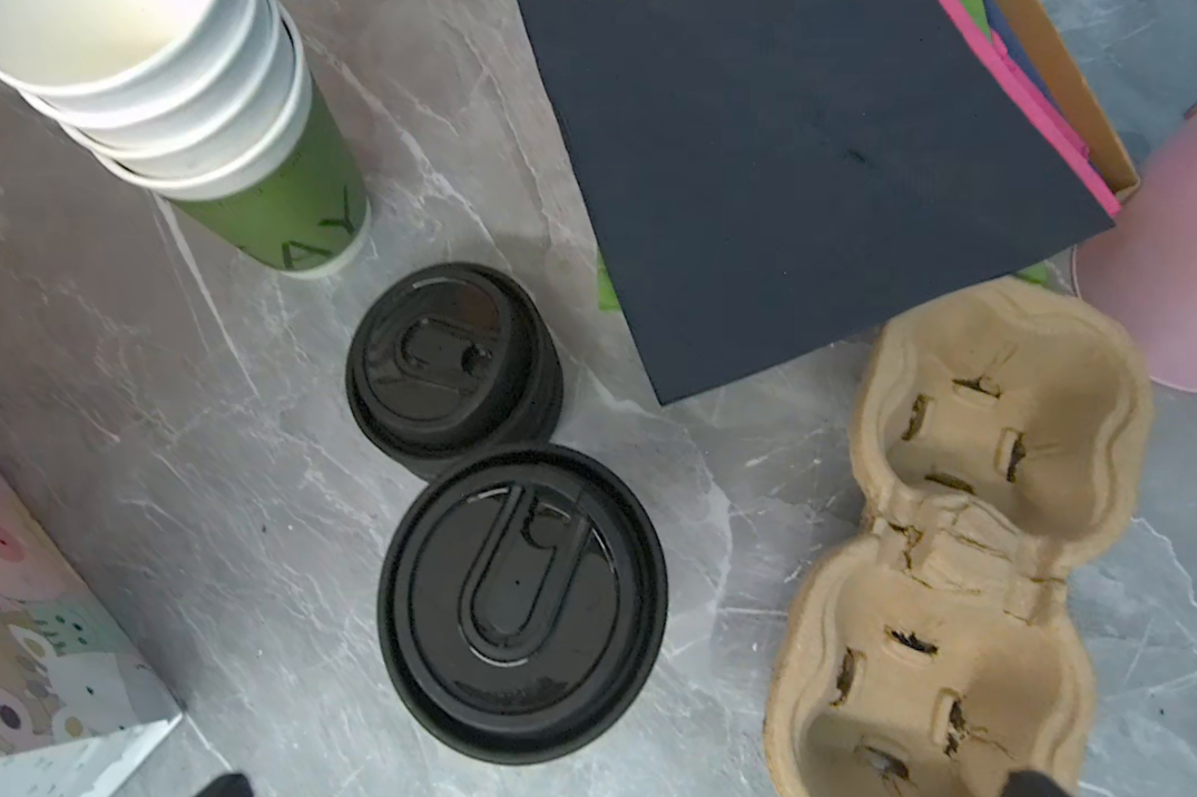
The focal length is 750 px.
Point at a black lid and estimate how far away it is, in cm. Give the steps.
Pixel: (454, 369)
Endpoints: (348, 399), (548, 333)
Apparent span = √((548 − 348)² + (399 − 333)²) = 211 px
Actual span ≈ 8.6 cm
Distance from the camera = focal length × actual span / apparent span = 750 × 8.6 / 211 = 30.6 cm
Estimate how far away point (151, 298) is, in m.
0.39
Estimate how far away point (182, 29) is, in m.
0.23
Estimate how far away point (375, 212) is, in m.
0.39
